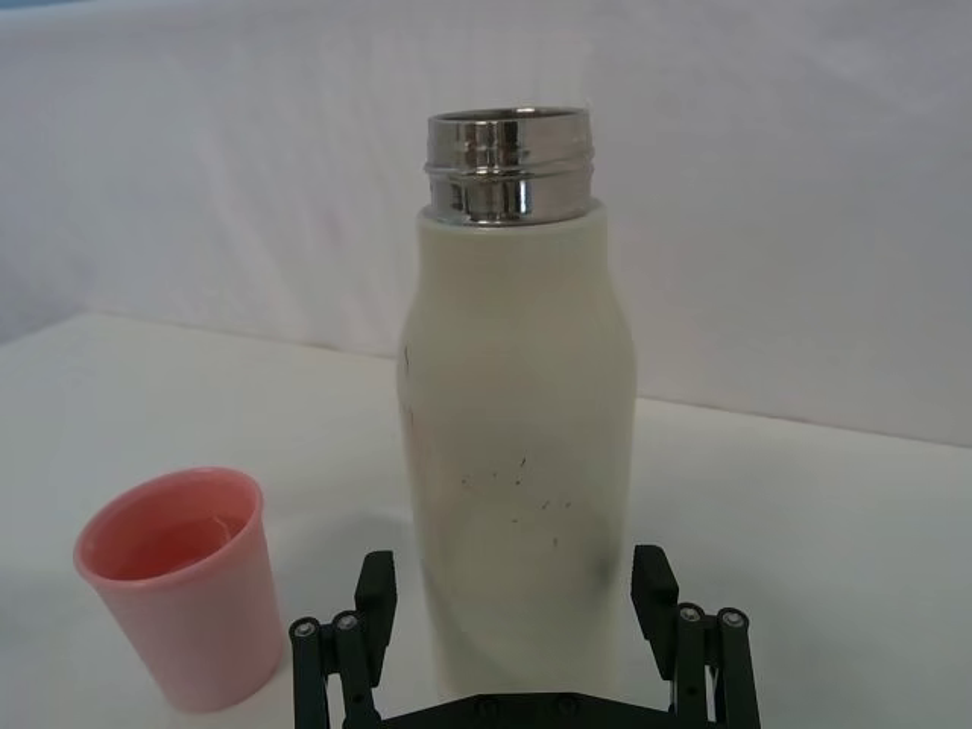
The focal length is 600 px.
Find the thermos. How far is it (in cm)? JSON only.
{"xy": [517, 439], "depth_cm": 14.4}
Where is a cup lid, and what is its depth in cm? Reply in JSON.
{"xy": [184, 586], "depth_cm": 21.1}
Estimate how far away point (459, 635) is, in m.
0.181
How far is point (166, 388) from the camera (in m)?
0.518
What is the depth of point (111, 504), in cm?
24.2
